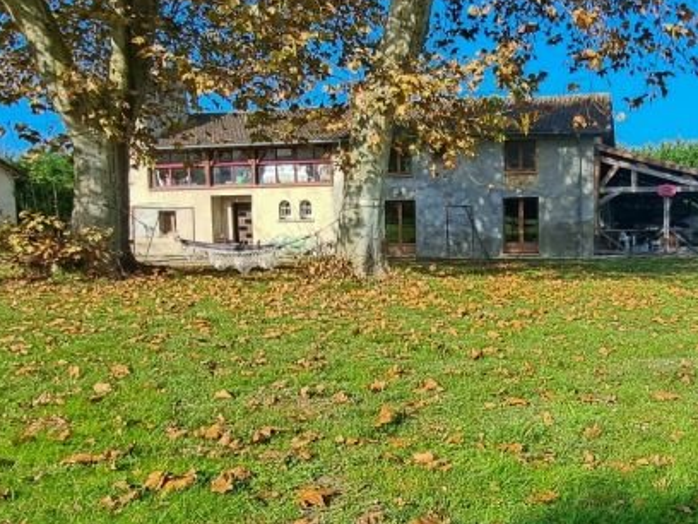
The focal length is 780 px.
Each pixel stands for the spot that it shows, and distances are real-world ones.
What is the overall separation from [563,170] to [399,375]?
2351 centimetres

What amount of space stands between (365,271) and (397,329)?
4513 millimetres

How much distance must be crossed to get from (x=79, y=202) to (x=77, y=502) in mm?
10413

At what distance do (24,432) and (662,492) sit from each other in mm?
3288

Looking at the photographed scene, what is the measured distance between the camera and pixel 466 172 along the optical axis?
95.3ft

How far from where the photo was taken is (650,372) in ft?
18.4

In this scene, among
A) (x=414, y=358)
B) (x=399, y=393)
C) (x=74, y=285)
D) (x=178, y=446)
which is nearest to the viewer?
(x=178, y=446)

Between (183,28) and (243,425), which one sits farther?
(183,28)

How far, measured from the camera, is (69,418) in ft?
15.5

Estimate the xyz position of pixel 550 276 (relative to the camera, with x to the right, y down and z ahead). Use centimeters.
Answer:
(358, 25, 1340)

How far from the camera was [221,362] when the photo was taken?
20.2 feet

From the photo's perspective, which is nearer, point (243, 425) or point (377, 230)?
point (243, 425)

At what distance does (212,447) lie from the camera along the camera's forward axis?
13.5 feet

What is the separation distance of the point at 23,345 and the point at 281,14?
5.79m

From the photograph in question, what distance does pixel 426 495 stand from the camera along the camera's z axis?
3.38m

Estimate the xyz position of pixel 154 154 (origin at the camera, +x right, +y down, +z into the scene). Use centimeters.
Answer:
(-332, -189, 1464)

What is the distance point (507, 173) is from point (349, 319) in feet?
70.5

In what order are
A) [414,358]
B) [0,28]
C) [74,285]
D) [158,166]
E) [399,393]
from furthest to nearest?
[158,166], [0,28], [74,285], [414,358], [399,393]

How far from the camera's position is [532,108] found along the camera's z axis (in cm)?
2712

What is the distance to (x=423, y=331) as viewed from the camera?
7.45 meters

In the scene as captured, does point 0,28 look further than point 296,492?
Yes

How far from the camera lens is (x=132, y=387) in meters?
5.38

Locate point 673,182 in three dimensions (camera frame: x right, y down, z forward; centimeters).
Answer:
(1179, -292, 2677)
